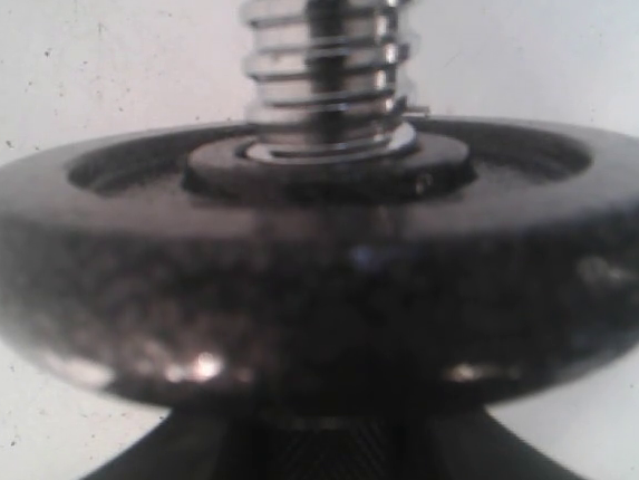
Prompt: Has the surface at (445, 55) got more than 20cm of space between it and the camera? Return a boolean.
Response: false

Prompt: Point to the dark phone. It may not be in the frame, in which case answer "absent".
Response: absent

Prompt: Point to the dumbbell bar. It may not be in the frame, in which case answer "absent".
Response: (326, 49)

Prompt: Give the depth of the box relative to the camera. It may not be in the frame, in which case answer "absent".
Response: absent

